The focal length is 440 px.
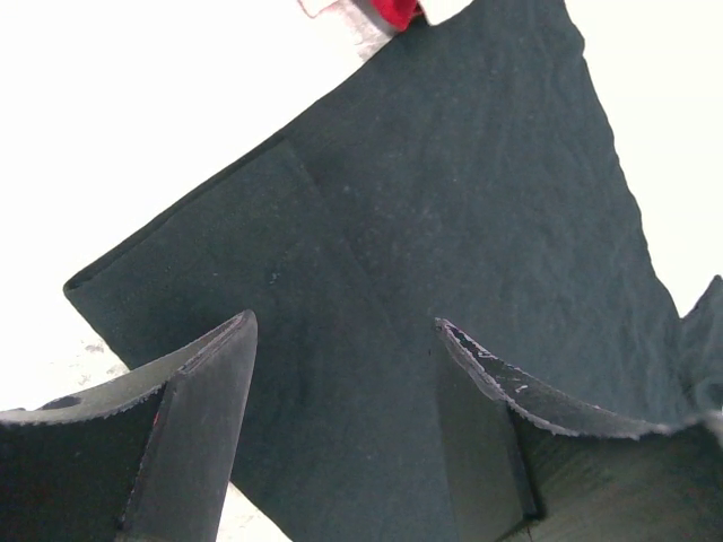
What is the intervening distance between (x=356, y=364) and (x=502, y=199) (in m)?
0.154

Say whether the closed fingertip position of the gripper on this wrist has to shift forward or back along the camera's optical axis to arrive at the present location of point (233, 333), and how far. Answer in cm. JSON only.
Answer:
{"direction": "back", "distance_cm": 2.6}

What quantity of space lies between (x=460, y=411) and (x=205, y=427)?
0.060m

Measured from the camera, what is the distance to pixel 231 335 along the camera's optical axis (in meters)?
0.120

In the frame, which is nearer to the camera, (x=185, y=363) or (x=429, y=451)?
(x=185, y=363)

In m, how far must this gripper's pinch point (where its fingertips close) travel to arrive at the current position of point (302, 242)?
0.095

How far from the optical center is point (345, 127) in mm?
240

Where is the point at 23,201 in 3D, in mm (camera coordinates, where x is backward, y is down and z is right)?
(-170, -28, -131)

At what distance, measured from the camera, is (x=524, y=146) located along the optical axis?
0.315m

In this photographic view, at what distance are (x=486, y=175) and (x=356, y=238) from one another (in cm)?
11.0

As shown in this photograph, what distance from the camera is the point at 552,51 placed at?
12.66 inches

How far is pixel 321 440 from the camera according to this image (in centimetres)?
25.1

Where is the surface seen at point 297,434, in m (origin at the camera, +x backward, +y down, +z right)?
(-0.242, 0.088, -0.034)

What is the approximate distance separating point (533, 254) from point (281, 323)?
0.204m

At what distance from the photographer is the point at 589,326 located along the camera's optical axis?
1.256 ft

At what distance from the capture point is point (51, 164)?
174 millimetres

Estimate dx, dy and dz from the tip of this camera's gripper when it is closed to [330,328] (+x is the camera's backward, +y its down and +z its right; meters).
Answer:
(-0.098, 0.013, -0.011)

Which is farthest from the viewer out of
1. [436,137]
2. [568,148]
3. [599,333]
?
[599,333]

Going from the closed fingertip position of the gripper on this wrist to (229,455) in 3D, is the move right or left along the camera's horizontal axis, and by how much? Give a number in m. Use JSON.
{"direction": "left", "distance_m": 0.030}

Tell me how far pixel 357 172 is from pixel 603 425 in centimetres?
20.2

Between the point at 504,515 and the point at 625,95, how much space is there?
42.1 cm

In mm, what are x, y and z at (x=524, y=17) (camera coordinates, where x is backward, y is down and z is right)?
(-303, -178, 114)

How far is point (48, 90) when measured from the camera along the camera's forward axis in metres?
0.171

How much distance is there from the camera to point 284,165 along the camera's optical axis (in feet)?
0.736

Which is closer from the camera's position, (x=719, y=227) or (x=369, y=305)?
(x=369, y=305)

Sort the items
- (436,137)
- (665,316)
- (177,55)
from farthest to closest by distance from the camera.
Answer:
(665,316) → (436,137) → (177,55)
